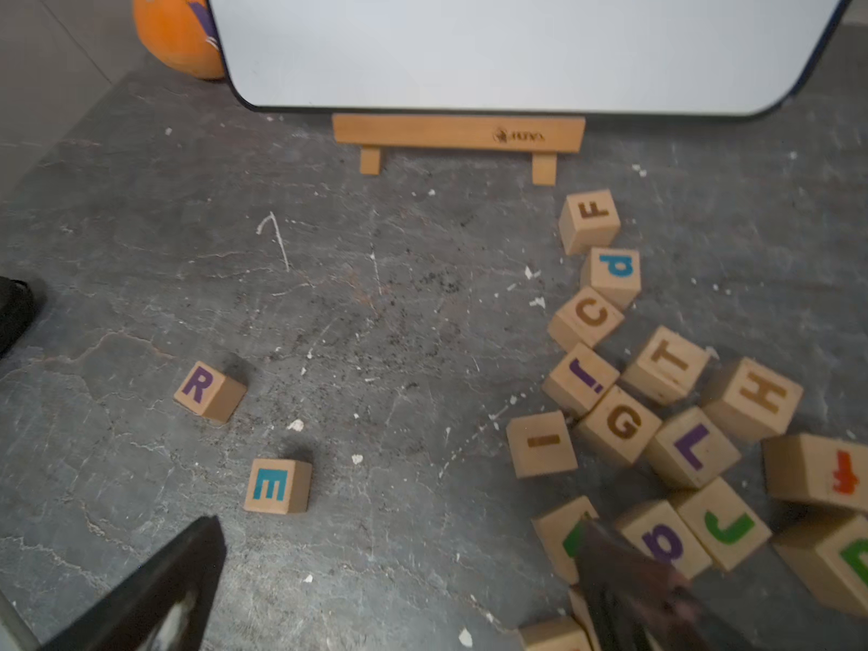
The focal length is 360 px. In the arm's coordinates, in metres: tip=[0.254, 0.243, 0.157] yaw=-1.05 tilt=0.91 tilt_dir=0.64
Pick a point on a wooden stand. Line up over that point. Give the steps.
Wooden stand: pixel (548, 136)
Where the gripper would land: (444, 521)
Error right in the picture: about 0.087 m
Error up in the picture: about 0.230 m
Picture right, in the arm's axes = (cos(yaw), sin(yaw)) = (cos(-1.05), sin(-1.05)) = (0.498, -0.867)
Picture up, in the arm's axes = (-sin(yaw), cos(yaw)) = (0.867, 0.498)
Move = error right * picture right + error up * picture up = 0.087 * (0.498, -0.867) + 0.230 * (0.867, 0.498) = (0.243, 0.039) m
Goal = tip + move = (0.254, 0.243) + (0.243, 0.039) = (0.497, 0.282) m
Distance to move = sqrt(0.243^2 + 0.039^2) = 0.246 m
Already lined up (within 0.02 m)? 0.246 >= 0.02, so no
